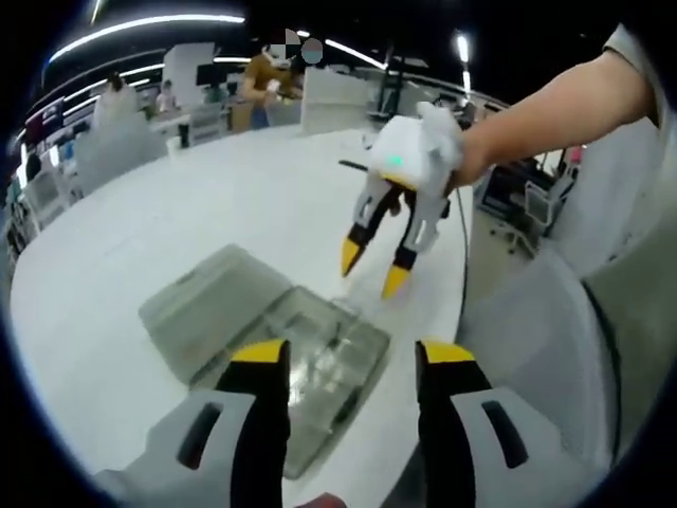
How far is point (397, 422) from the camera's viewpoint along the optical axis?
167mm

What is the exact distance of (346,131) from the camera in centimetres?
130.4

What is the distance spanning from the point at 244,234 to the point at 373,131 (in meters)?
1.391

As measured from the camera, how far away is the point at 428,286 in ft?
1.076

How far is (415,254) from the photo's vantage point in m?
0.226

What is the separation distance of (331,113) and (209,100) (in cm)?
272.3

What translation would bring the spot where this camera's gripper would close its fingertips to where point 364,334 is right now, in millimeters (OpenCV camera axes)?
(18, 37, 85)

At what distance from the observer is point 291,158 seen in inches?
28.30

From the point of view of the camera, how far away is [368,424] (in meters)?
0.164

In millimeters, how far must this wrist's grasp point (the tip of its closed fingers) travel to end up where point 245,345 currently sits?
121

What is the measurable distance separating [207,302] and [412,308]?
261 millimetres

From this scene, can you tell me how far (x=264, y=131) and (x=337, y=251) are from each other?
1.103m

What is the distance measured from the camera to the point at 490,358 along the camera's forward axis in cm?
20.9

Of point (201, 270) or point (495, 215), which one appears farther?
point (495, 215)

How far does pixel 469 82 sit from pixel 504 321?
5330 mm

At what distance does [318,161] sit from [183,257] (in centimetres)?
54.8

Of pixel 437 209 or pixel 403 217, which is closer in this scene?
pixel 437 209

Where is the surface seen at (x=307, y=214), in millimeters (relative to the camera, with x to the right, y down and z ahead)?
(-81, -63, 436)

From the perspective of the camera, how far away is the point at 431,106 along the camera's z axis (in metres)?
0.143

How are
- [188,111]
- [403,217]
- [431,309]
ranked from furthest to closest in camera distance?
[188,111] > [403,217] > [431,309]

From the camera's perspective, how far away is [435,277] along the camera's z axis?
345 millimetres

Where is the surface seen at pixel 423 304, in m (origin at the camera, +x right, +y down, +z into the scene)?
(0.107, 0.082, 0.299)

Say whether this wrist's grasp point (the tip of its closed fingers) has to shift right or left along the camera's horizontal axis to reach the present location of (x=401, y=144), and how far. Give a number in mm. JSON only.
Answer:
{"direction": "right", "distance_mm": 44}

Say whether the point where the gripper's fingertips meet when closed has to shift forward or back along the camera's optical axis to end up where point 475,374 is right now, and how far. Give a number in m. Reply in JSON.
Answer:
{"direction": "back", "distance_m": 0.054}

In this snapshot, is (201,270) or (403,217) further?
(403,217)

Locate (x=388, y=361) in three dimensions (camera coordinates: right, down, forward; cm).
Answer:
(4.5, 12.9, 22.5)

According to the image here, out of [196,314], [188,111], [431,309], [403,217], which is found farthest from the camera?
[188,111]
